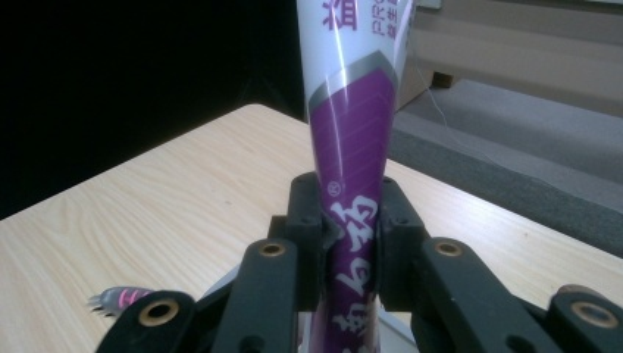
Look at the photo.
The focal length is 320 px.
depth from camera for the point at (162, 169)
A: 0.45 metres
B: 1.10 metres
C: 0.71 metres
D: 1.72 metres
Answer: A
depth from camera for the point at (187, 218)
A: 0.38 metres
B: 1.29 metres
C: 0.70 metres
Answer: A
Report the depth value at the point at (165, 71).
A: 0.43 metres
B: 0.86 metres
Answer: B
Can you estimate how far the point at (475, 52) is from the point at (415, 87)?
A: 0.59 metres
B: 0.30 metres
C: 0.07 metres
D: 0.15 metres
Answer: A
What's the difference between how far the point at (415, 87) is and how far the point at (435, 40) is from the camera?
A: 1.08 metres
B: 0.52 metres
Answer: B
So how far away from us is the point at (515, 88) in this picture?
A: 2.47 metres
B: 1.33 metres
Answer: B
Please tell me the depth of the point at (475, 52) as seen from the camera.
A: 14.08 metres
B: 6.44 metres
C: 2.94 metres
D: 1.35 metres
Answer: D
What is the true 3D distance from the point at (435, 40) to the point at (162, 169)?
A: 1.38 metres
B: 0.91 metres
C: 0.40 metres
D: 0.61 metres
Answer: A
